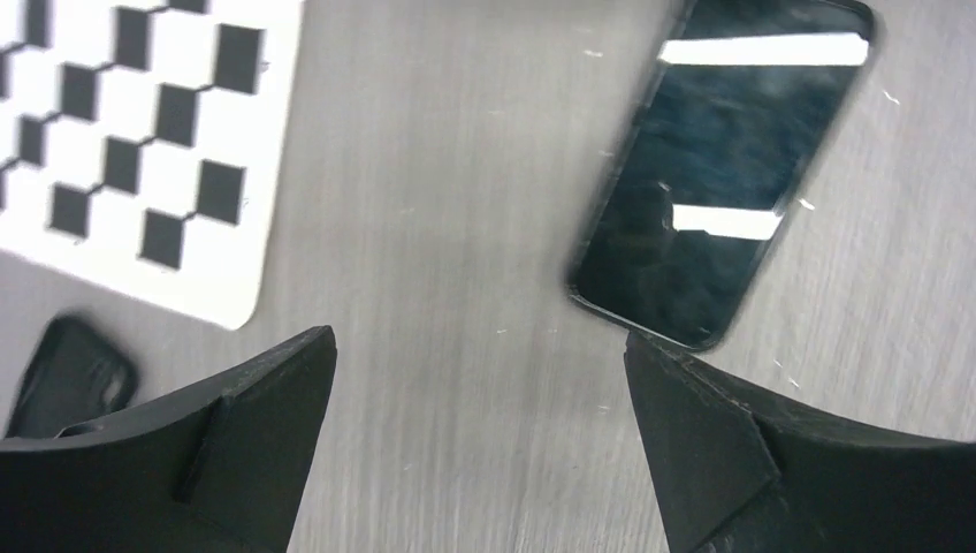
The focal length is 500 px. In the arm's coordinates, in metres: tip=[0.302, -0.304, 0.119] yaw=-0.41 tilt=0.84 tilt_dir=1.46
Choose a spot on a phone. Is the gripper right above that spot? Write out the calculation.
Phone: at (761, 58)
Where the gripper would land: (542, 299)
Error right in the image ≈ 0.092 m
Error up in the image ≈ 0.105 m
Image right, in the arm's axes = (cos(yaw), sin(yaw)) = (cos(-0.41), sin(-0.41)) = (0.917, -0.399)
Image up, in the arm's axes = (-sin(yaw), cos(yaw)) = (0.399, 0.917)
Move = error right × image right + error up × image up = 0.092 × (0.917, -0.399) + 0.105 × (0.399, 0.917) = (0.126, 0.060) m
Goal = tip + move = (0.302, -0.304) + (0.126, 0.060) = (0.428, -0.244) m
Length of the move = √(0.126² + 0.060²) = 0.140 m
Lined up (within 0.02 m)? 0.140 ≥ 0.02, so no
